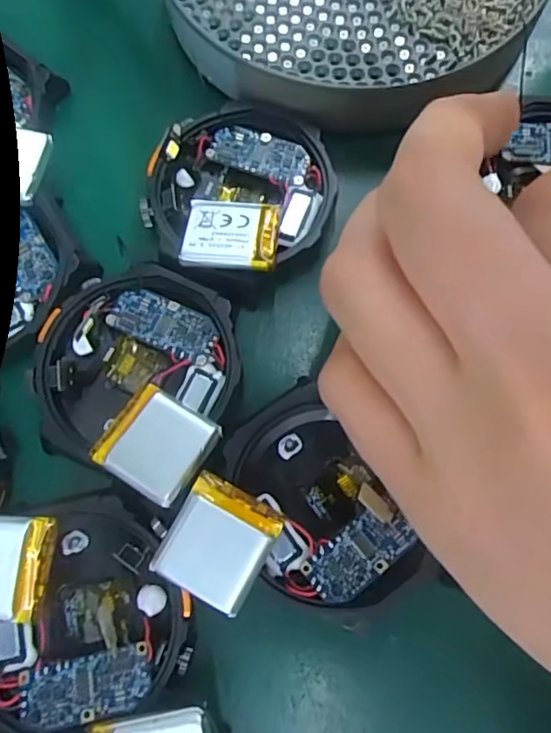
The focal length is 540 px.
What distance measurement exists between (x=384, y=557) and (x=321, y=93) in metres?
0.12

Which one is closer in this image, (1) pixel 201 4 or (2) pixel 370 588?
(2) pixel 370 588

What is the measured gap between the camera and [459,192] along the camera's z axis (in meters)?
0.09

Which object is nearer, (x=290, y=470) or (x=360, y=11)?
(x=290, y=470)

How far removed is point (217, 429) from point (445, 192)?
0.224 ft

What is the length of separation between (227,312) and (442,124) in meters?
0.06

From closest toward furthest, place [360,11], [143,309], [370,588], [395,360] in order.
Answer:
[395,360] → [370,588] → [143,309] → [360,11]

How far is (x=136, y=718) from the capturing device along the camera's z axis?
0.353 ft

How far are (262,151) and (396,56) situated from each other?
4.8 centimetres

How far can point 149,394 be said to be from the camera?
0.13 metres

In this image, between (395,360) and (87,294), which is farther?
(87,294)

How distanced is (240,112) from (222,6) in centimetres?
3.8

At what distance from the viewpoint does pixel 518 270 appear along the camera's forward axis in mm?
80

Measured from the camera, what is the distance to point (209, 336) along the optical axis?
5.36 inches

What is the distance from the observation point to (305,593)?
0.12 meters

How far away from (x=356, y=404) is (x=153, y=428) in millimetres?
47

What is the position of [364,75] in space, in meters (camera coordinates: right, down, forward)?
(0.025, -0.082, 0.153)

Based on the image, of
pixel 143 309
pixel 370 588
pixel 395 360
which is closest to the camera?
pixel 395 360

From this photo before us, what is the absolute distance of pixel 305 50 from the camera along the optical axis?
6.13 inches

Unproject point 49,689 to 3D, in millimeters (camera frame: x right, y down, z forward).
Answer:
(-47, 68, 114)

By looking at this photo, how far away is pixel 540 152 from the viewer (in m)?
0.15

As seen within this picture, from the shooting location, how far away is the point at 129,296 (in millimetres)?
139

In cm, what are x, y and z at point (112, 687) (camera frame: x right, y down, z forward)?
(-3.4, 6.7, 11.3)
